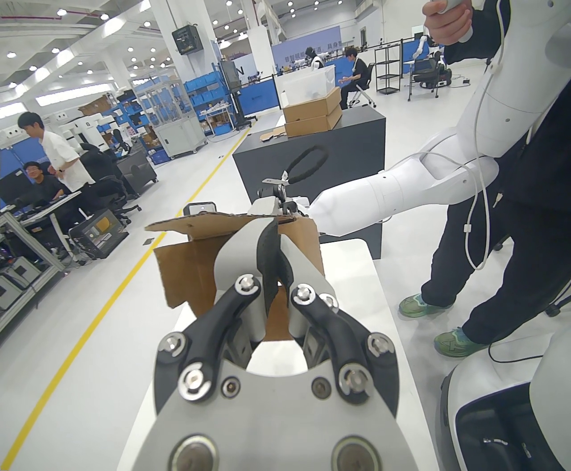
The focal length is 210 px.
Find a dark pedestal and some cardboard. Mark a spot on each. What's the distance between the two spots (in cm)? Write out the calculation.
Dark pedestal: at (355, 142), depth ≈ 95.4 cm
Cardboard: at (324, 123), depth ≈ 92.9 cm
Difference across the image ≈ 16.7 cm
Depth difference = 95.4 - 92.9 = 2.5 cm
Distance = √(difference across the image² + depth difference²) = √(16.7² + 2.5²) = 16.9 cm
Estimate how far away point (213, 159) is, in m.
4.48
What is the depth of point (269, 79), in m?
5.71
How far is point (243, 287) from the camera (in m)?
0.09
